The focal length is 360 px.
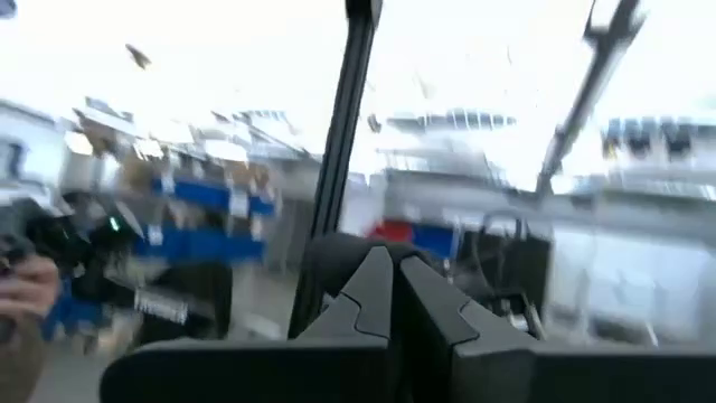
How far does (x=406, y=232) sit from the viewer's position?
14.701ft

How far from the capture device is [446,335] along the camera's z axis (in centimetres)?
6.2

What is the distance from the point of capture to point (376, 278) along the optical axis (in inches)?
3.29

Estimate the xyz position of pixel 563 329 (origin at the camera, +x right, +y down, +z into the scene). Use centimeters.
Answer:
(229.9, 141.3, 405.3)

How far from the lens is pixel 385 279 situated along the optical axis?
0.083m

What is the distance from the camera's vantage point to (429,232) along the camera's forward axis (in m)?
4.426

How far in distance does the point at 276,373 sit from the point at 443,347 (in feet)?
0.121

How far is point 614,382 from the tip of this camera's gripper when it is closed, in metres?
0.075

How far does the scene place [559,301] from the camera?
4127mm

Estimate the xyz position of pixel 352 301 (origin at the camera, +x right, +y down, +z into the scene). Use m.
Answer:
(-0.001, 0.019, 0.072)

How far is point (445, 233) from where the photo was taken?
4.385 meters

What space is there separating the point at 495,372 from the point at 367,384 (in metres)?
0.020

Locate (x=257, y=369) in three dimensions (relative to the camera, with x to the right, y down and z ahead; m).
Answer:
(-0.010, 0.016, 0.035)

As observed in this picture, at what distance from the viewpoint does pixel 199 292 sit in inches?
69.07

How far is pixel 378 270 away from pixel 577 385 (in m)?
0.055

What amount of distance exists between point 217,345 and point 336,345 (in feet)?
0.038

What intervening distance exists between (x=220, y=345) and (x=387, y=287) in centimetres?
4.9

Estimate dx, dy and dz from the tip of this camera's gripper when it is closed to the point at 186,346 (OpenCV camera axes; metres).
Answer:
(-0.027, -0.005, -0.074)

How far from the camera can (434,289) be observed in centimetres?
7.8
